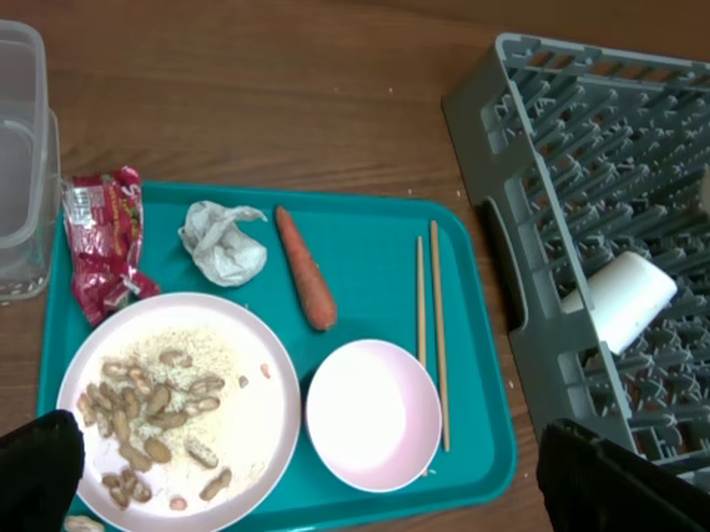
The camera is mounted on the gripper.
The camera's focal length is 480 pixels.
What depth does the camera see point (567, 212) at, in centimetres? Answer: 62.1cm.
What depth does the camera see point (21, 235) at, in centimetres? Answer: 29.1cm.
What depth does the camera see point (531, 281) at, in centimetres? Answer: 51.5cm.
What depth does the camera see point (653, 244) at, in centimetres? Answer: 63.3cm.
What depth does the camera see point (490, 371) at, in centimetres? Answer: 49.8cm.
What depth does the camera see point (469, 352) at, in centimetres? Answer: 50.9cm.
